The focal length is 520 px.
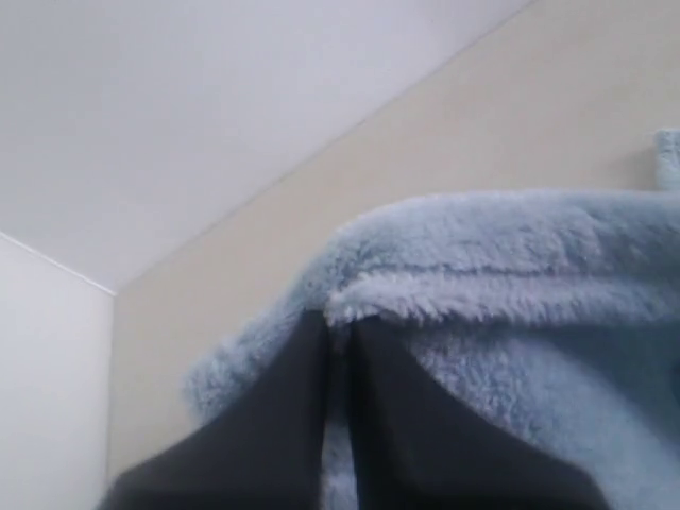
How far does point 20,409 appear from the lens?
0.558 meters

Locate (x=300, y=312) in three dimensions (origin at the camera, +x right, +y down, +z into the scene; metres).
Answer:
(-0.009, 0.018, 0.116)

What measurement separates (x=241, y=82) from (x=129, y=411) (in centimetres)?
41.4

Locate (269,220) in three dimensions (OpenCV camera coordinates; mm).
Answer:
(-90, -14, 678)

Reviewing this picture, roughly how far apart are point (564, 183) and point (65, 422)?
585 millimetres

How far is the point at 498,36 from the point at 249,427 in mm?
639

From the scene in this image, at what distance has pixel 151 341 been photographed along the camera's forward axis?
26.84 inches

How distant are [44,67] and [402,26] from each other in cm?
38.7

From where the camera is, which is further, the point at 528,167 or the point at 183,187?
the point at 183,187

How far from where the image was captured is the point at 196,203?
71.7cm

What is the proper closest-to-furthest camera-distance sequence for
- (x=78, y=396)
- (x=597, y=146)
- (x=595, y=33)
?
(x=597, y=146) < (x=595, y=33) < (x=78, y=396)

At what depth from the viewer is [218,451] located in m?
0.063

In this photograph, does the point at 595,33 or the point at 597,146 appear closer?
the point at 597,146

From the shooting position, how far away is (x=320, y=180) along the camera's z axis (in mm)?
663

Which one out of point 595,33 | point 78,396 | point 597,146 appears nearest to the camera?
point 597,146

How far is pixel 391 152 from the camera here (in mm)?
616

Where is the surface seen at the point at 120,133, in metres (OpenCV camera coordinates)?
(-0.255, -0.115, 0.617)

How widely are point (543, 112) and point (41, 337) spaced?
622mm

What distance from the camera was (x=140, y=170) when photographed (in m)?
0.659

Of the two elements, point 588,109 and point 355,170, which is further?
point 355,170

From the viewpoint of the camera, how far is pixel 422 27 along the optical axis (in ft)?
2.017

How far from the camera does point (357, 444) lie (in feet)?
0.324

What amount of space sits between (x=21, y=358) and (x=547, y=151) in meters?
0.602
